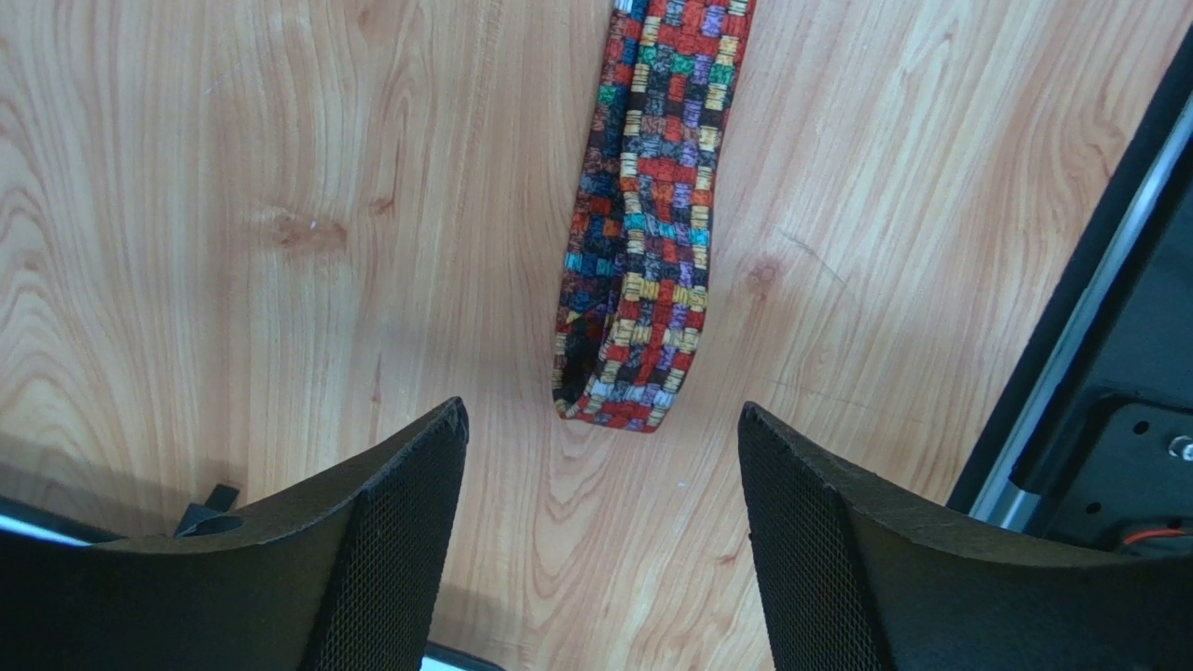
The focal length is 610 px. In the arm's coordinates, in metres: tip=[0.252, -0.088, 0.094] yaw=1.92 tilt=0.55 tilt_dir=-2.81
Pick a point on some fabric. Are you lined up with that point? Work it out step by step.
Fabric: pixel (636, 267)
Spot straight below the gripper: (601, 353)
Gap right in the picture: about 0.011 m
Gap up in the picture: about 0.027 m
Picture right, in the arm's axes = (cos(yaw), sin(yaw)) = (cos(1.92), sin(1.92)) = (-0.342, 0.940)
Picture up, in the arm's axes = (-sin(yaw), cos(yaw)) = (-0.940, -0.342)
Move = gap right * picture right + gap up * picture up = 0.011 * (-0.342, 0.940) + 0.027 * (-0.940, -0.342) = (-0.029, 0.001) m
New position = tip + move = (0.252, -0.088) + (-0.029, 0.001) = (0.223, -0.087) m
Length of the move = sqrt((-0.029)^2 + 0.001^2) = 0.029 m
Lined up (within 0.02 m)? 0.029 >= 0.02, so no
